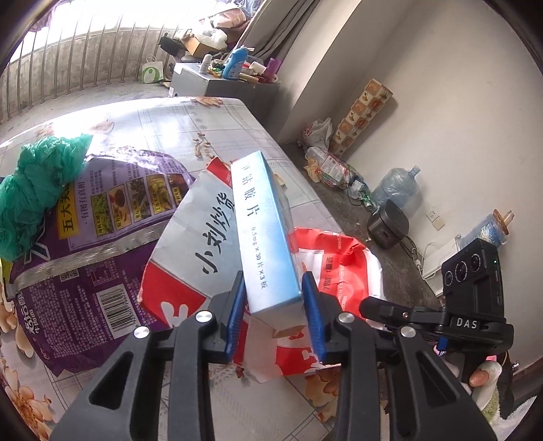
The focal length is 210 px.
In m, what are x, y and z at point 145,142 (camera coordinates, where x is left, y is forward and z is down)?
(0.185, 0.247, -0.125)

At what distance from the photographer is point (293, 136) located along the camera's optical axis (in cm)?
144.3

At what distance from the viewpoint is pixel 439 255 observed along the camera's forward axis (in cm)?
120.9

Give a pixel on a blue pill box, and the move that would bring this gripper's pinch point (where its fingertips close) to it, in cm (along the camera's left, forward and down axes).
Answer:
(263, 231), offset (0.4, -1.3, -3.3)

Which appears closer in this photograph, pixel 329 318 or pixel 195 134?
pixel 329 318

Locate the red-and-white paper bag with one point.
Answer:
[190,244]

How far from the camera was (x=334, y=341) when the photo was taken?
67 mm

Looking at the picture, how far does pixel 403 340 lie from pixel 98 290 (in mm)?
184

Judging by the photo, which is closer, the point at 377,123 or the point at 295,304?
the point at 295,304

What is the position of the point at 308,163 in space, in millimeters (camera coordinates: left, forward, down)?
(-253, 1378, -446)

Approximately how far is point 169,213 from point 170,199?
1.2 cm

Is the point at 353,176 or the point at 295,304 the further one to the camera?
the point at 353,176

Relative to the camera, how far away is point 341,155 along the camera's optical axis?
1603 millimetres

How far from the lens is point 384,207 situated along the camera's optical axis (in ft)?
3.700

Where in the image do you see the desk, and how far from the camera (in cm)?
[217,132], 33.1 cm

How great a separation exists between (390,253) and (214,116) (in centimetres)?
129.8

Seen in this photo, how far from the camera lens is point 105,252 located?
0.395 ft

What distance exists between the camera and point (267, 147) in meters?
0.370

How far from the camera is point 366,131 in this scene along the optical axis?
4.729 feet

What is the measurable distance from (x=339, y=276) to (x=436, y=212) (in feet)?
5.296
